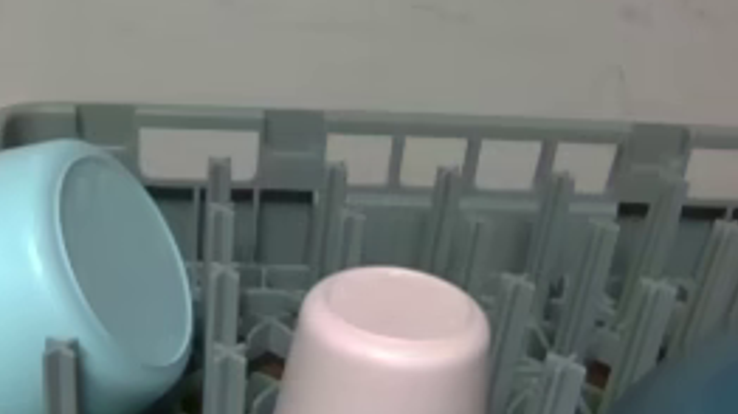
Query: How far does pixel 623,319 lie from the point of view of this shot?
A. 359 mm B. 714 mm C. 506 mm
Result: C. 506 mm
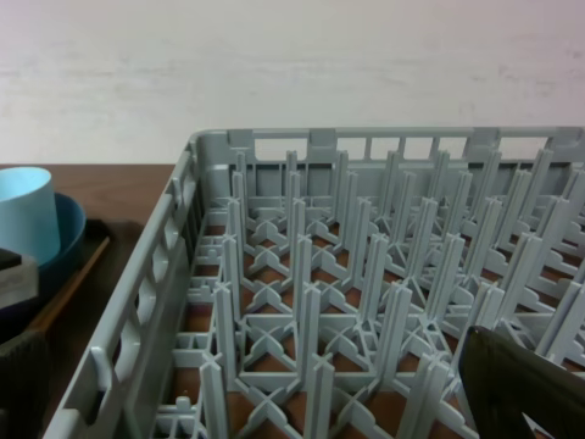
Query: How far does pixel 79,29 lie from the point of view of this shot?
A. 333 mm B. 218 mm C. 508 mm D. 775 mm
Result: C. 508 mm
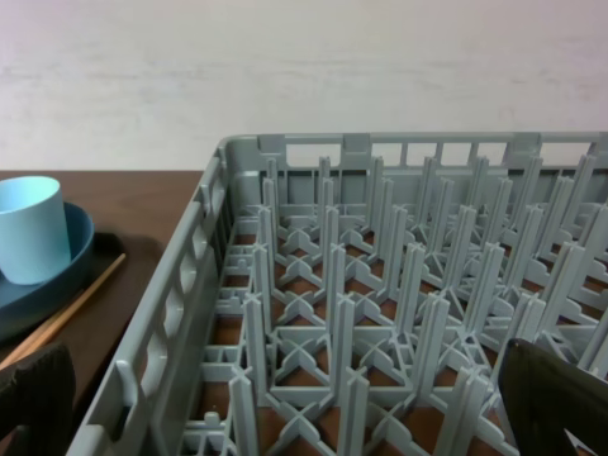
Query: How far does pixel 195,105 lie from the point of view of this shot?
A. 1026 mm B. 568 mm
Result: B. 568 mm
